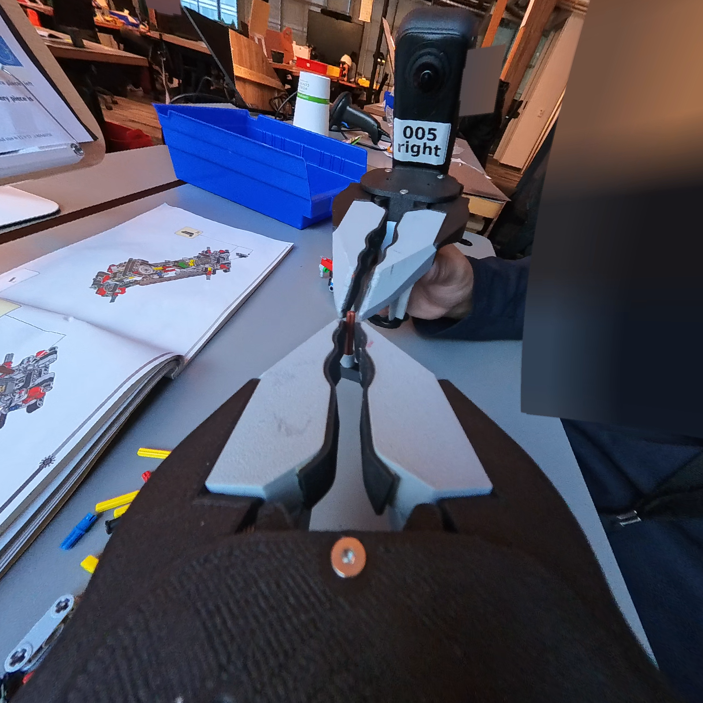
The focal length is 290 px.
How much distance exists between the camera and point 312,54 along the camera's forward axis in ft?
15.021

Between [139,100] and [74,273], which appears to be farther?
[139,100]

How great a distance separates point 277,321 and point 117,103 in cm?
512.2

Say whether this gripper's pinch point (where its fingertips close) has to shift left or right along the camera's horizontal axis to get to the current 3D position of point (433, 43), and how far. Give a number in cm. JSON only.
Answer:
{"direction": "right", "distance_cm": 4.5}

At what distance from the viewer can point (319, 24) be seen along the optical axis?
498.4cm

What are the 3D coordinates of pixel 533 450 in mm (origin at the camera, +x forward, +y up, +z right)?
(247, -83, 152)

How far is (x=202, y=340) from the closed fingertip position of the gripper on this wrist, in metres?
0.163

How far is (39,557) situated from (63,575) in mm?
16

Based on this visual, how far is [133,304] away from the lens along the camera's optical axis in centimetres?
26.8

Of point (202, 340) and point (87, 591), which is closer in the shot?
point (87, 591)

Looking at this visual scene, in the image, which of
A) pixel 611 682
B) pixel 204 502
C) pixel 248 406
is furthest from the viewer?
pixel 248 406

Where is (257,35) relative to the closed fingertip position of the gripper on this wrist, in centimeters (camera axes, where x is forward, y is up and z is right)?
(251.7, 284.6, -85.3)

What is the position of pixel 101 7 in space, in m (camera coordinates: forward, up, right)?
(3.505, 4.088, -2.965)

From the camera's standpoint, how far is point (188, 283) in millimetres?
308

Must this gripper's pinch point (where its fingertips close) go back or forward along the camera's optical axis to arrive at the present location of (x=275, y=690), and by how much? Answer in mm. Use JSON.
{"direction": "back", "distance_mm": 115}

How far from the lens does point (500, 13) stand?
424.9 centimetres

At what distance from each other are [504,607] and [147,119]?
4.826m

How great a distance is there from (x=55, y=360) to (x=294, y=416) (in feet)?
0.692

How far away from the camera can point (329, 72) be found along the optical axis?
4331 millimetres

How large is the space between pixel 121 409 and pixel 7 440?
49 millimetres

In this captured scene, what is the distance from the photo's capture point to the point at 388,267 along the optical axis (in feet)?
0.501

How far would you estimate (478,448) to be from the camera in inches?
2.87

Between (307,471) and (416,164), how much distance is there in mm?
241

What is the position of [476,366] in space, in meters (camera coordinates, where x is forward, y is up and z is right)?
(0.314, -0.016, 0.133)

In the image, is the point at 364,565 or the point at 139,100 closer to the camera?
the point at 364,565

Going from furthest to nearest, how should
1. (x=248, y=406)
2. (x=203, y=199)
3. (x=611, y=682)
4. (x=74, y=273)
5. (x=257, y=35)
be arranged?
(x=257, y=35), (x=203, y=199), (x=74, y=273), (x=248, y=406), (x=611, y=682)

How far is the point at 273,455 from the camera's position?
71mm
